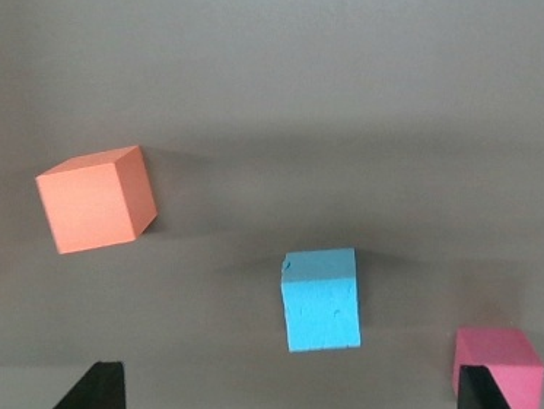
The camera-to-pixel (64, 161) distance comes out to 18.9 inches.
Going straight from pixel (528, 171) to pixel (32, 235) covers 16.9 inches.
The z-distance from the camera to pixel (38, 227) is 20.1 inches.
